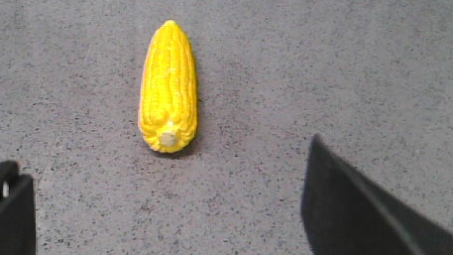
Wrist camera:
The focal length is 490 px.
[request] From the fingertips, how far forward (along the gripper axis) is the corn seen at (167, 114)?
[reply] About 247 millimeters.
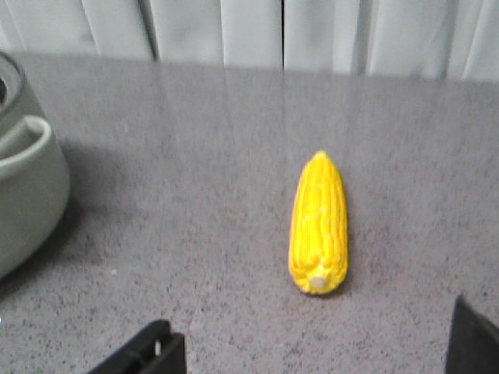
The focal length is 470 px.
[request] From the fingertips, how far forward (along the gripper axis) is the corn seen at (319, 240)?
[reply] About 250 millimeters.
